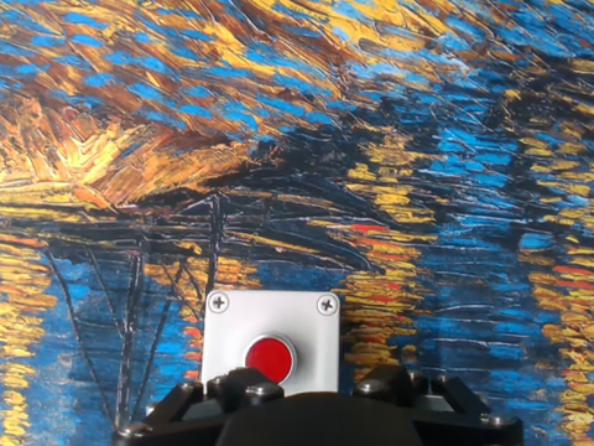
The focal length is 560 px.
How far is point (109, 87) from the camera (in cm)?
38.0
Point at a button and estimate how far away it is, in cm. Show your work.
Pixel: (270, 354)
Edge pixels: (252, 346), (291, 369)
Size in pixels = √((291 − 252)² + (369 − 346)²) = 45 px
Actual size ≈ 2.2 cm
Distance from the camera = focal length × actual size ÷ size in pixels = 560 × 2.2 ÷ 45 = 27.4 cm
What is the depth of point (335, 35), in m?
0.39
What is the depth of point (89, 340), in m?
0.36
